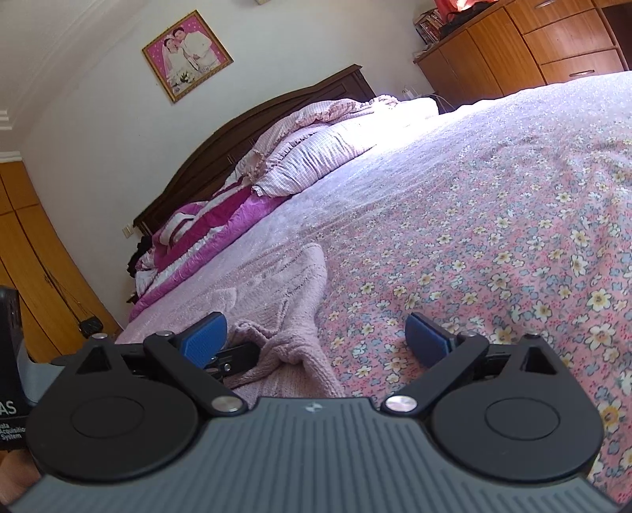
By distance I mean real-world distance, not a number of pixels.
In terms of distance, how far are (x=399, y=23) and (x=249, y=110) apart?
1.445 metres

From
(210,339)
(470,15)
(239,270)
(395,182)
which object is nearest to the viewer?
(210,339)

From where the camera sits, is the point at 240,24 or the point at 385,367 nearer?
the point at 385,367

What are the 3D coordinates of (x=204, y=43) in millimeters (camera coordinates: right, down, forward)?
(-856, -1608, 1827)

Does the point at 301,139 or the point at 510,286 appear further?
the point at 301,139

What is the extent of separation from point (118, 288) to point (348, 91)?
103.71 inches

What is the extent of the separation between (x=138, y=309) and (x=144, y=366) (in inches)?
60.47

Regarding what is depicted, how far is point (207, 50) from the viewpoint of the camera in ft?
6.054

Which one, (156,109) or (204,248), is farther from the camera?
(156,109)

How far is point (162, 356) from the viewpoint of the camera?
0.073 metres

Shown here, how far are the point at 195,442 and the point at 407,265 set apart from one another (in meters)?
0.182

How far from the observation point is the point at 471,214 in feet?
0.688

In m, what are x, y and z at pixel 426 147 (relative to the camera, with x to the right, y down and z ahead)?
(0.233, -0.203, 0.553)

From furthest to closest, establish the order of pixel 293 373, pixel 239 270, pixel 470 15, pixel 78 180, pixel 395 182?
1. pixel 78 180
2. pixel 470 15
3. pixel 239 270
4. pixel 395 182
5. pixel 293 373

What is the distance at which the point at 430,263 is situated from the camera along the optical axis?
187mm

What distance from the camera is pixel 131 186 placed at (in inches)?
82.98

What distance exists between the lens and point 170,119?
1986mm

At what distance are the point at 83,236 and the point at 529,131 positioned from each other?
3112 millimetres

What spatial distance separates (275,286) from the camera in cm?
29.1

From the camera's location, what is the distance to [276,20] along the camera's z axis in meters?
1.806

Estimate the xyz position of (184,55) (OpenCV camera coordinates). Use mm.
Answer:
(-1028, -1528, 1842)

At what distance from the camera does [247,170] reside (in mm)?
1691

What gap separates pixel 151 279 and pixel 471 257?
2.151 metres
